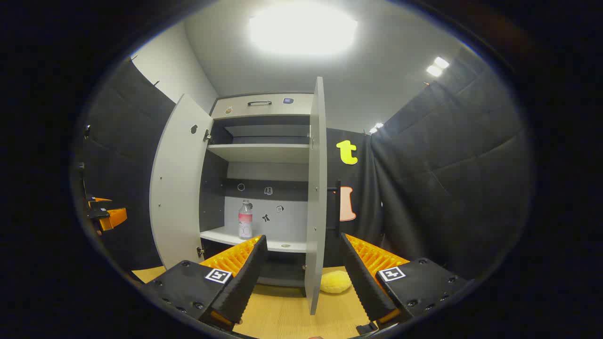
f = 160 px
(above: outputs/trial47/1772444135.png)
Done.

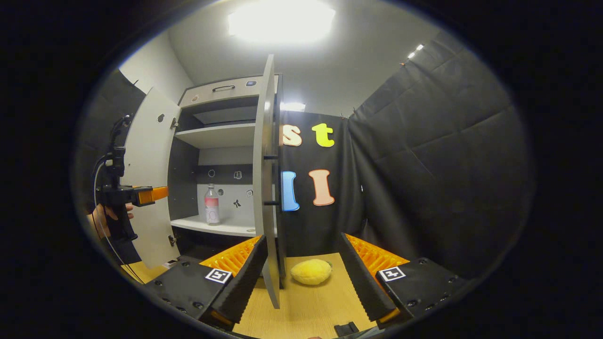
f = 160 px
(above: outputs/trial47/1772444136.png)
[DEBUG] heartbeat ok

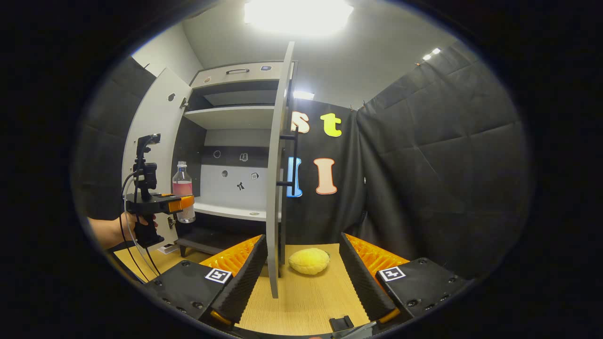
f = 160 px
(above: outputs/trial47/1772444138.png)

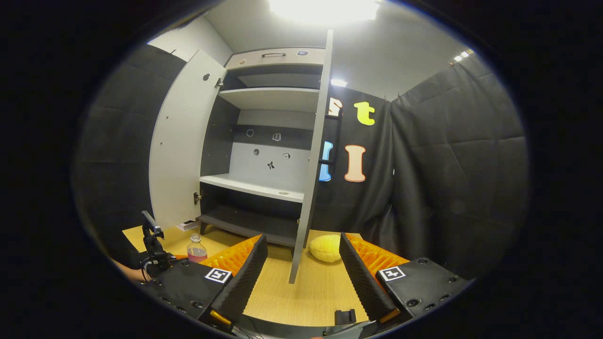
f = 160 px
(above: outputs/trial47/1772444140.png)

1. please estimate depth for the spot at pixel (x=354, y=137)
42.2in
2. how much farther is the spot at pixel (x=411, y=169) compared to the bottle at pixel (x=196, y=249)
20.8in
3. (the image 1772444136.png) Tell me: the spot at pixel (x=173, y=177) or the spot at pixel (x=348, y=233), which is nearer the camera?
the spot at pixel (x=173, y=177)
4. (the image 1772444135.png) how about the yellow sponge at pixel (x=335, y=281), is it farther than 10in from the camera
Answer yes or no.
yes
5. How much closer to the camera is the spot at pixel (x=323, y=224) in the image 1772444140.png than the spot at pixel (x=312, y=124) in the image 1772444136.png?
7.0in
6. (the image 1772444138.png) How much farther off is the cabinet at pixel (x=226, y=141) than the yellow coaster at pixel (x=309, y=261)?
9.4in
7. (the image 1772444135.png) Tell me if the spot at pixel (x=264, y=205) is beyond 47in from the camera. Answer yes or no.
no
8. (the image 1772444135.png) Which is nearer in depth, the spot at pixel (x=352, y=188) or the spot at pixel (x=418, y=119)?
the spot at pixel (x=418, y=119)
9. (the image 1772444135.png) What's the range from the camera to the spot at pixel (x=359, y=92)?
66.8in
